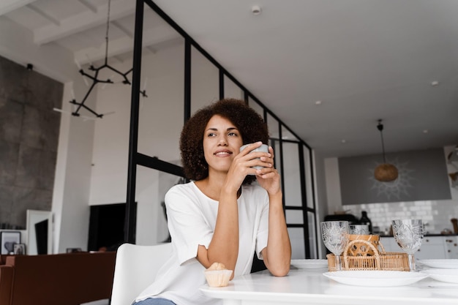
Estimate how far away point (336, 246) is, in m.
1.120
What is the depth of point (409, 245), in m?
1.062
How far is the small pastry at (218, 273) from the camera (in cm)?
82.8
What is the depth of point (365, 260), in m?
1.066
